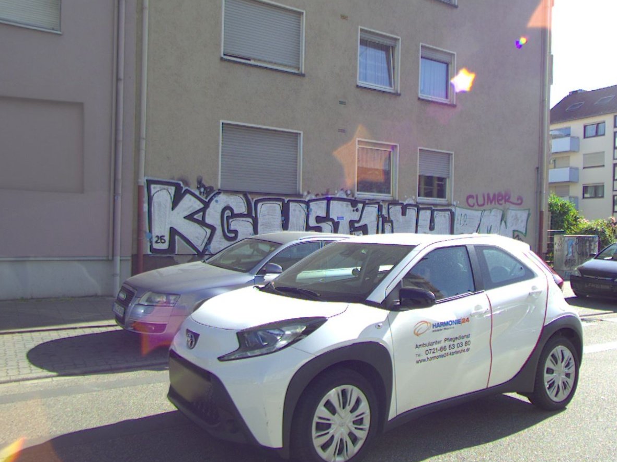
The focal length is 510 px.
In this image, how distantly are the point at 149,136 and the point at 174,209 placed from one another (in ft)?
4.92

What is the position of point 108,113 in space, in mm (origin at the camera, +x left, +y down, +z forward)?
(3852, -2181, 9731)

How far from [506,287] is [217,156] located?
7.89m

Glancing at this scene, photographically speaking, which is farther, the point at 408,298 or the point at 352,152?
the point at 352,152

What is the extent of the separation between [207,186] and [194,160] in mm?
584

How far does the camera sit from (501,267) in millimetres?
4287

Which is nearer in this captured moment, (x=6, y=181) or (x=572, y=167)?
(x=6, y=181)

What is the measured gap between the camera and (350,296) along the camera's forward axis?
3790mm

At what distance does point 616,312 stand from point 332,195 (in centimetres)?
635

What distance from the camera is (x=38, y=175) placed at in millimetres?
9329

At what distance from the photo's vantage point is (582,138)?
4970cm

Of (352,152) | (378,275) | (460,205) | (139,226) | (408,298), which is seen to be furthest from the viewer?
(460,205)

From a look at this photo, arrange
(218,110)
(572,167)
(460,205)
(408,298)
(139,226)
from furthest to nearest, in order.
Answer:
(572,167)
(460,205)
(218,110)
(139,226)
(408,298)

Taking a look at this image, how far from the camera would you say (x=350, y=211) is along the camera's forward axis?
13031mm

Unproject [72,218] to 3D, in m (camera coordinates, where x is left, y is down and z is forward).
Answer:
(4.41, -0.23, 9.44)

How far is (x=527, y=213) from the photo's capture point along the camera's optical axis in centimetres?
1693

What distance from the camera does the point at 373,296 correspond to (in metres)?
3.72

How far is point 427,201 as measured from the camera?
47.6 feet

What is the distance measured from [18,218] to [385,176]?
8.85m

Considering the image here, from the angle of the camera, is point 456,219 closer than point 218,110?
No

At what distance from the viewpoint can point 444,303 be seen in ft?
12.8

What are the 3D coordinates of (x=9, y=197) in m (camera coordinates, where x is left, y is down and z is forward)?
(5.31, -0.58, 8.91)

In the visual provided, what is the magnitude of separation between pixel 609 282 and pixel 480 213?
4408 mm
